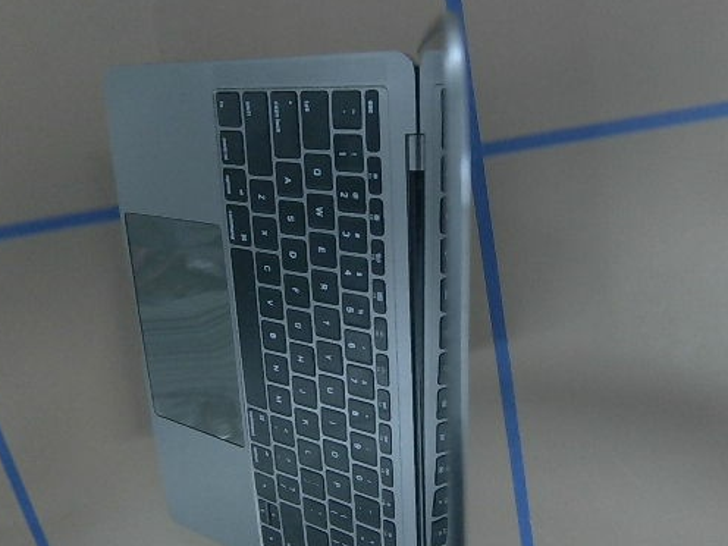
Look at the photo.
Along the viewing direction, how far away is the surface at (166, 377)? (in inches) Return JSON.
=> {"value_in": 17.1}
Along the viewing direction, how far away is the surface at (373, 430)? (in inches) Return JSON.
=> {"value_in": 13.5}
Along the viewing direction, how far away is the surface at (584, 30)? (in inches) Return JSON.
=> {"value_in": 16.6}
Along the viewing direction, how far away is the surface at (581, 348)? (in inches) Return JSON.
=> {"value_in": 19.2}
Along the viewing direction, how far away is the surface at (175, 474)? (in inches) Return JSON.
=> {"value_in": 18.0}
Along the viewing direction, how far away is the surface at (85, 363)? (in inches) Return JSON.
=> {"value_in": 20.8}
